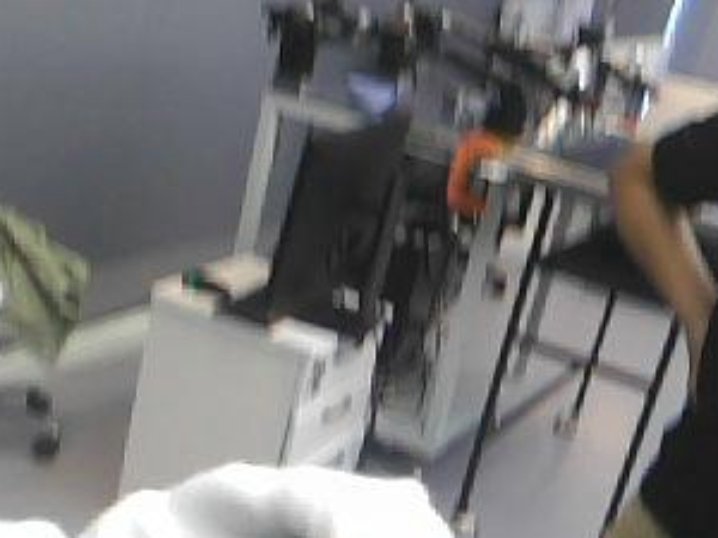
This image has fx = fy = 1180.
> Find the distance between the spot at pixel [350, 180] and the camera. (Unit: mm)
about 2428 millimeters
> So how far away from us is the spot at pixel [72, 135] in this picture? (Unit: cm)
about 345.1 centimeters
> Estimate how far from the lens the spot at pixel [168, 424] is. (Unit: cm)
about 261.9 centimeters
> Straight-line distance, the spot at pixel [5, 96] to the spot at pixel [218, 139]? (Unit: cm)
about 102.1 centimeters
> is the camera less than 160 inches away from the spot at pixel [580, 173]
yes
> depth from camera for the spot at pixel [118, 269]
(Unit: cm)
about 384.9 centimeters
